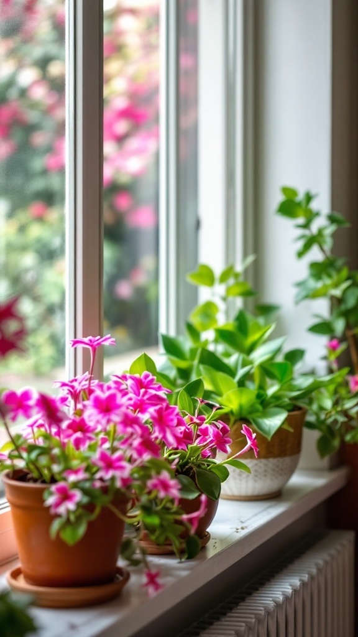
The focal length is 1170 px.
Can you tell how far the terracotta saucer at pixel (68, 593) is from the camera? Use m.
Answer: 1.37
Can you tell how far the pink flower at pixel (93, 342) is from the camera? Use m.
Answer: 1.47
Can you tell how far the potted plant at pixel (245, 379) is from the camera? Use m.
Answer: 1.79
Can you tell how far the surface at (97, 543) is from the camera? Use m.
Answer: 1.37
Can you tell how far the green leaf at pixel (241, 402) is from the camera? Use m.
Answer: 1.73
